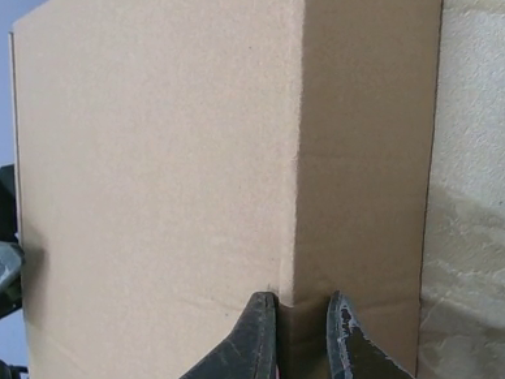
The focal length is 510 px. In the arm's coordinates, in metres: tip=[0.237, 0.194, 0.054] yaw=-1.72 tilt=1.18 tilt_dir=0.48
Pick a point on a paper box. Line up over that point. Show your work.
Paper box: pixel (225, 91)
Where the gripper would land: (401, 293)
Offset right in the picture ~ -0.016 m
Offset up in the picture ~ 0.062 m
Picture right, in the arm's axes = (cos(yaw), sin(yaw)) = (cos(-1.72), sin(-1.72)) = (-0.149, -0.989)
Picture up, in the arm's axes = (-sin(yaw), cos(yaw)) = (0.989, -0.149)
Move = offset right * picture right + offset up * picture up = -0.016 * (-0.149, -0.989) + 0.062 * (0.989, -0.149) = (0.064, 0.007) m
Goal = tip + move = (0.237, 0.194) + (0.064, 0.007) = (0.301, 0.201) m
Length of the move = sqrt(0.064**2 + 0.007**2) = 0.064 m
Already lined up (within 0.02 m)? 0.064 >= 0.02, so no
